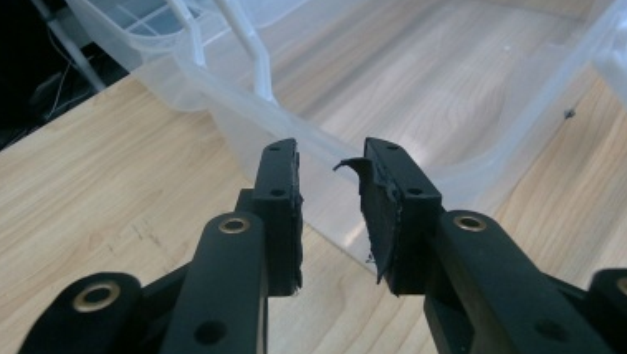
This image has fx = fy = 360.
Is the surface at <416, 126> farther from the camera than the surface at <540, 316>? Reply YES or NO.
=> YES
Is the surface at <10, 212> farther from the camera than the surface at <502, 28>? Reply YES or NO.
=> NO
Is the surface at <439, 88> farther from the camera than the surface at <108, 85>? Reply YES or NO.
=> NO
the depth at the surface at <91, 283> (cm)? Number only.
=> 6.1
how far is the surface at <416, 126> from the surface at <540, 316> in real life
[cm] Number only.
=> 23.4
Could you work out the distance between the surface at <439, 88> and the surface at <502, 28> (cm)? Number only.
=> 10.6
